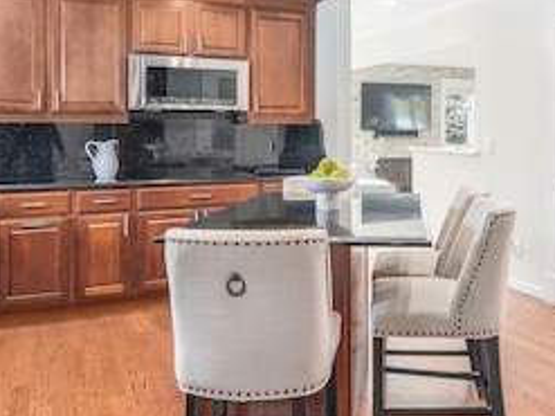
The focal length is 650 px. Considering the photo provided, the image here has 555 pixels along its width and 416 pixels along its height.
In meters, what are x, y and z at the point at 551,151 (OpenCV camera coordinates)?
(1.94, -0.40, 4.40)

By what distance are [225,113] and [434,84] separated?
415 cm

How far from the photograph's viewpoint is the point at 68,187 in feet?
14.8

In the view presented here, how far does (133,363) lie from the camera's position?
12.2 feet

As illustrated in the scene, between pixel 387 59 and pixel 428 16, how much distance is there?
1.01 metres

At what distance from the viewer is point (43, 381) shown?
3.51 metres

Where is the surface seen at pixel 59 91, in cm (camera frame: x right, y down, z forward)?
(-150, -85, 474)

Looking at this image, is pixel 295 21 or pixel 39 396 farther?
pixel 295 21

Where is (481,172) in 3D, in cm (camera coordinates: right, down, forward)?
(171, -31, 529)

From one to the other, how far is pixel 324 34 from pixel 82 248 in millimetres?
2418

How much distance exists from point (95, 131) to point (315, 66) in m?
1.79

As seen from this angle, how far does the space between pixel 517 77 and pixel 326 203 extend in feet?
8.74

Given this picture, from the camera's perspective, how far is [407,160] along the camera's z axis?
8612mm

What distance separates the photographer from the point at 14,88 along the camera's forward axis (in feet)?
15.2

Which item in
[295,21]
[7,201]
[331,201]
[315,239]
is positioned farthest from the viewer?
[295,21]

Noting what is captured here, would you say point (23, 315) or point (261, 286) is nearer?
point (261, 286)

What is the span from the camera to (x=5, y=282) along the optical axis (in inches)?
177

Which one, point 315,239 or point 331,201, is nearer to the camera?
point 315,239

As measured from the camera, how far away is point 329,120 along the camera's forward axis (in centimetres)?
530

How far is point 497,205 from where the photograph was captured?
8.02ft

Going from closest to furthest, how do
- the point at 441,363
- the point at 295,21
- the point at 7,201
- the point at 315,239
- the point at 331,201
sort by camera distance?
the point at 315,239 → the point at 331,201 → the point at 441,363 → the point at 7,201 → the point at 295,21

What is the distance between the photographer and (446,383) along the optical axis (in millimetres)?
3194

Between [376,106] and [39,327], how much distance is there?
5290mm
